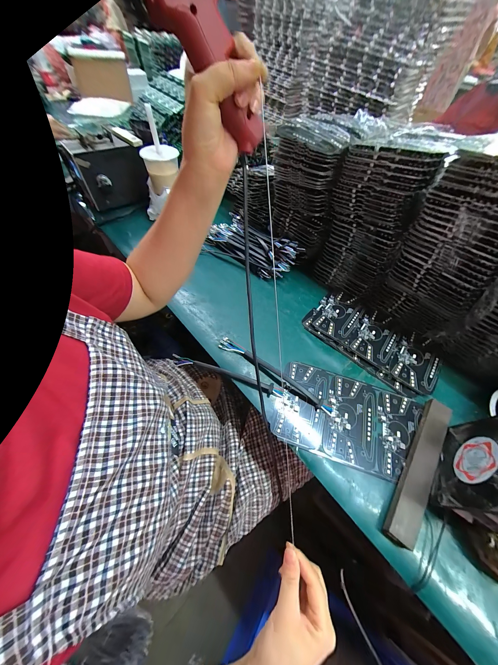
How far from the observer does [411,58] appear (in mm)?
522

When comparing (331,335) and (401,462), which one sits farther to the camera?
(331,335)

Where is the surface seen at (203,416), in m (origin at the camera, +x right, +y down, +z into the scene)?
(-0.077, 0.143, 0.378)

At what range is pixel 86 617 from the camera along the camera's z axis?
0.501ft

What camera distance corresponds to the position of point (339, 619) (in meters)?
0.590

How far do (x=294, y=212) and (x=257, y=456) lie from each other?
0.501 m

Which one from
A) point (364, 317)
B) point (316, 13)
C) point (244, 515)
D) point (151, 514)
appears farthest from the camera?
point (316, 13)

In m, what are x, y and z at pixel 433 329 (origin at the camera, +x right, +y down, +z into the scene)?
(0.360, -0.005, 0.436)

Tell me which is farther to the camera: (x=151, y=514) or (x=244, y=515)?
(x=244, y=515)

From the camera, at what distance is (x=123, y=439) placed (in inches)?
8.26

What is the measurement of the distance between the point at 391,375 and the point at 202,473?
1.180ft

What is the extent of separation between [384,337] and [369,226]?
212 mm

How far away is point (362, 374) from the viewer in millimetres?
399

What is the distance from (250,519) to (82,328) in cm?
40.2

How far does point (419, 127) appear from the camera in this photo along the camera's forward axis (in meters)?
0.429

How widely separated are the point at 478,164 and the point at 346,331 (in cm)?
28.0

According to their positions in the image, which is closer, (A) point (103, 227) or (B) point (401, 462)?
(B) point (401, 462)

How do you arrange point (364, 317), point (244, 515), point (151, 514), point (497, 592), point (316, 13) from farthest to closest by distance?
point (316, 13), point (364, 317), point (244, 515), point (497, 592), point (151, 514)

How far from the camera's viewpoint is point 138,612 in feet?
2.297

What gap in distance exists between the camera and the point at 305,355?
1.355ft

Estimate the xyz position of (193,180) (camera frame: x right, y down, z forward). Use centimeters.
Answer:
(-5.8, -15.7, 23.1)

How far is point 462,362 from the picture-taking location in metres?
0.407

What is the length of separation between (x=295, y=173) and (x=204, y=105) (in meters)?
0.298
